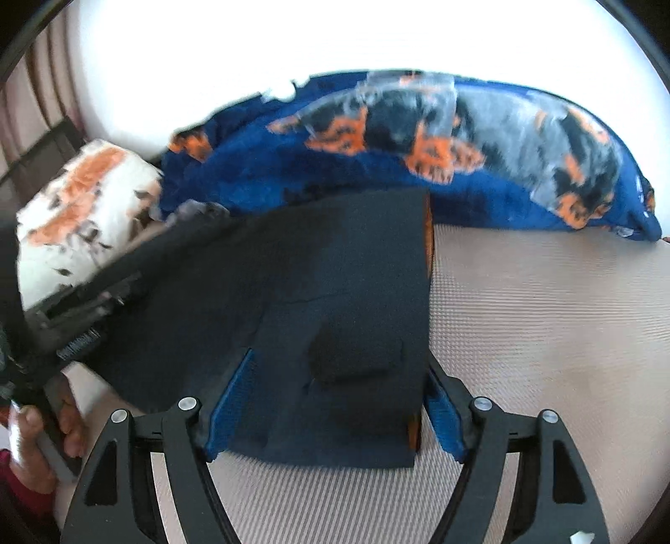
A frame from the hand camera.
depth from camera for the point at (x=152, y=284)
Approx. 18.8 centimetres
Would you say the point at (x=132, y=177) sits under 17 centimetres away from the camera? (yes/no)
No
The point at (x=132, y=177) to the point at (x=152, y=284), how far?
Approx. 40.7 centimetres
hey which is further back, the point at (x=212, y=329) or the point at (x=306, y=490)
The point at (x=212, y=329)
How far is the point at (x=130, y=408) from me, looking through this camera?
Approx. 14.5 centimetres
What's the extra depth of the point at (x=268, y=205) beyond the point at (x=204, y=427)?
Approx. 22.5 centimetres
